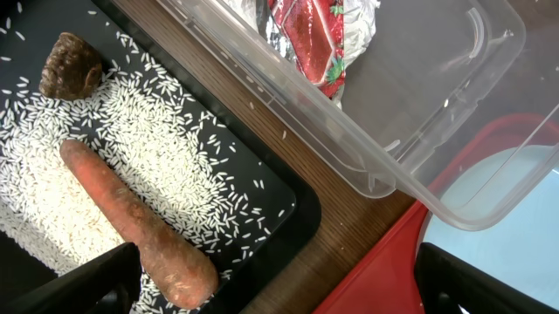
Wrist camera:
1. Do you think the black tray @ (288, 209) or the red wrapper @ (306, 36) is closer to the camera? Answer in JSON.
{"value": "red wrapper"}
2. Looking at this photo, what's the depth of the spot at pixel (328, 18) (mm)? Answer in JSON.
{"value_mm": 178}
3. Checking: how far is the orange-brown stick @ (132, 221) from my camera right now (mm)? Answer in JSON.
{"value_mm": 190}
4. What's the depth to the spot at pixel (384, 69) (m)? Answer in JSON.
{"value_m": 0.225}
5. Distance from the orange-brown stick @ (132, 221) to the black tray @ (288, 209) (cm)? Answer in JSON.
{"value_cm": 11.2}
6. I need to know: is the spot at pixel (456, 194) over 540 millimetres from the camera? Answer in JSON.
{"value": false}
